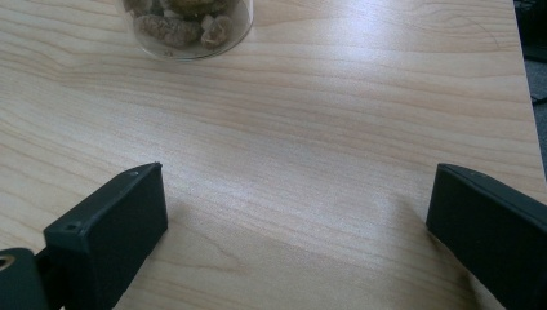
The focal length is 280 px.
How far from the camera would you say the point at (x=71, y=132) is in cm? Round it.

About 11 centimetres

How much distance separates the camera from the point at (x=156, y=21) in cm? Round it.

About 12 centimetres

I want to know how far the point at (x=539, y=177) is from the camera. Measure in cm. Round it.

About 11 centimetres

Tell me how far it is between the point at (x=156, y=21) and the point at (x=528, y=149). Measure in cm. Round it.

About 16 centimetres

